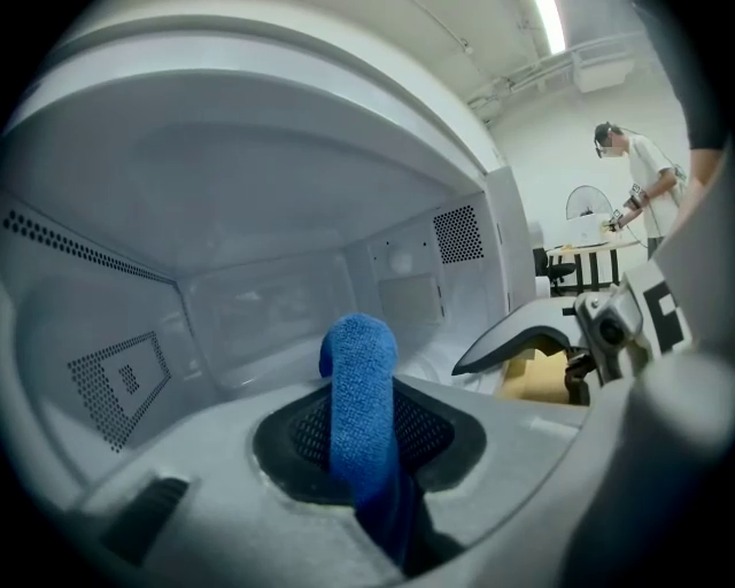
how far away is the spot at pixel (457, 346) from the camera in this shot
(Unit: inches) 7.8 in.
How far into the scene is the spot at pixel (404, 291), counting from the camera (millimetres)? 248 mm.
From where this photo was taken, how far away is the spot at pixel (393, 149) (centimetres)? 6.9 cm.
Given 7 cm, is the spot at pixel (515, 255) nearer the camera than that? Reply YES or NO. NO.
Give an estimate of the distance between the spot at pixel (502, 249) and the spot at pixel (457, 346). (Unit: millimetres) 129 mm.
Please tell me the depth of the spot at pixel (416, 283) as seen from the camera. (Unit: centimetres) 23.0 cm.
